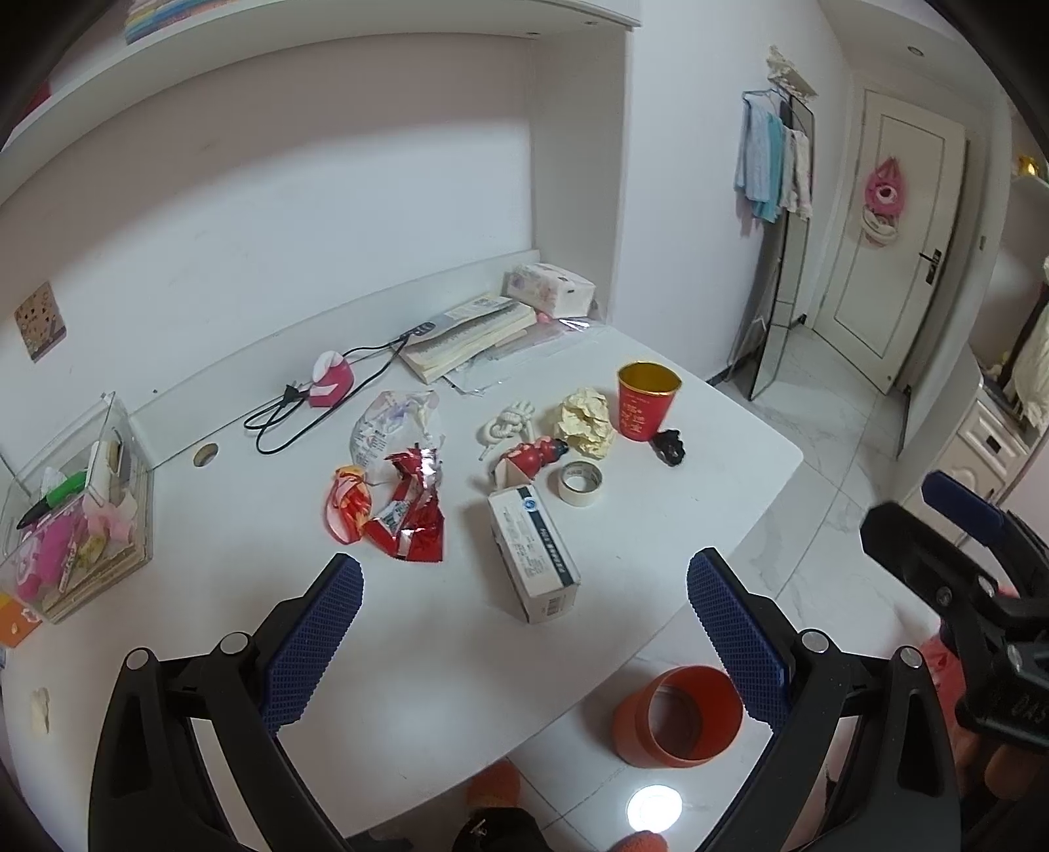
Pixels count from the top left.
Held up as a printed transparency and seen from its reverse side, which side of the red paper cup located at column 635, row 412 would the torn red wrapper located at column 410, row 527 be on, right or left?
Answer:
Right
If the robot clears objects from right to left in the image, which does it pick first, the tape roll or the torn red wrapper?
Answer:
The tape roll
